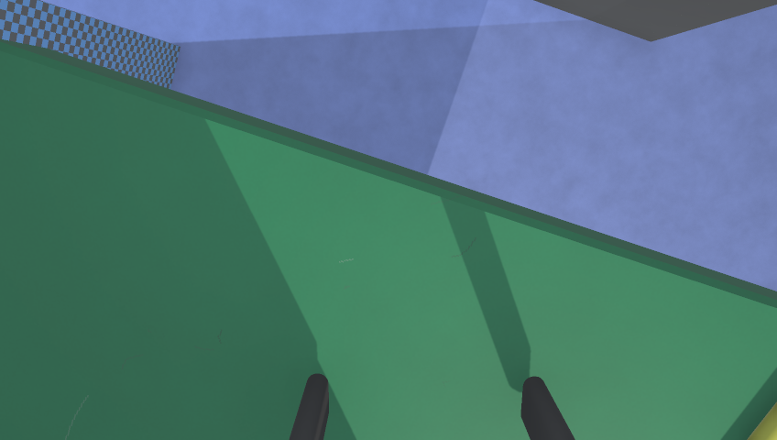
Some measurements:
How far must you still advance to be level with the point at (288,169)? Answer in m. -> 0.006 m
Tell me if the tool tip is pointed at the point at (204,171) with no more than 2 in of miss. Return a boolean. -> false
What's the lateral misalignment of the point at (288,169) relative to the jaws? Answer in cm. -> left: 3.7 cm
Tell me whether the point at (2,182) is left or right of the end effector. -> left
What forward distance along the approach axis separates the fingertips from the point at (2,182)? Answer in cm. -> 0.6 cm
